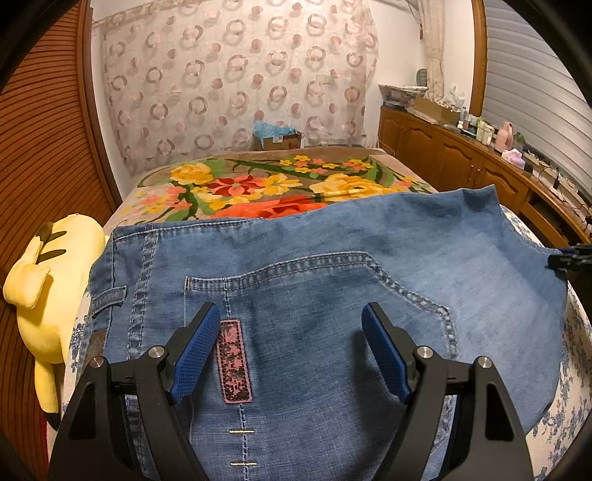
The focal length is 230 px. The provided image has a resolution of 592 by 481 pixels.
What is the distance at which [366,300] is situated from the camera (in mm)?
133

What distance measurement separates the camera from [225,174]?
0.931 meters

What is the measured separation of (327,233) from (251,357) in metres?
0.100

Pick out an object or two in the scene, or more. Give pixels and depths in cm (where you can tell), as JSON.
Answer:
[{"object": "yellow plush toy", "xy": [48, 281]}, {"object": "bright flowered blanket", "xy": [281, 188], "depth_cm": 82.3}, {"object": "slatted wooden wall", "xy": [40, 147]}]

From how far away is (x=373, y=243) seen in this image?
0.165 meters

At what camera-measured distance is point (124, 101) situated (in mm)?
1115

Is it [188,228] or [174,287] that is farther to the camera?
[188,228]

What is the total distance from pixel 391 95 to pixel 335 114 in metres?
0.573

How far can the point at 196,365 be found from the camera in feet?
0.253

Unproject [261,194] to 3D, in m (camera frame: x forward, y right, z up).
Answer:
(0.792, -0.099, 0.196)

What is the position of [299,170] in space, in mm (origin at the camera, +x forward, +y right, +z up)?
(973, 43, 353)

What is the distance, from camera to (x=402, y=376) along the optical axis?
0.205ft

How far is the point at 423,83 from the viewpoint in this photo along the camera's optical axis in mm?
1385

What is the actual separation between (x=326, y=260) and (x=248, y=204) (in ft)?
2.047

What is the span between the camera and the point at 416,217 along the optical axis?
0.189 m

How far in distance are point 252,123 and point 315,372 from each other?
1.812 meters

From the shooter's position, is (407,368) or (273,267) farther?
(273,267)

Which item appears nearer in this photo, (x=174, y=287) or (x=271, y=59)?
(x=174, y=287)
